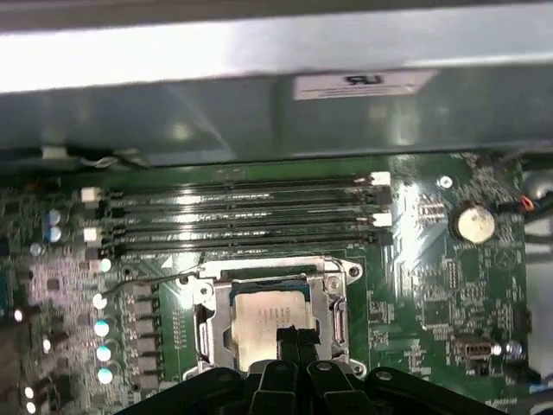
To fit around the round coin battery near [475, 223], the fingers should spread 2.3 centimetres.
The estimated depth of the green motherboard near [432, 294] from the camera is 19.1 centimetres.
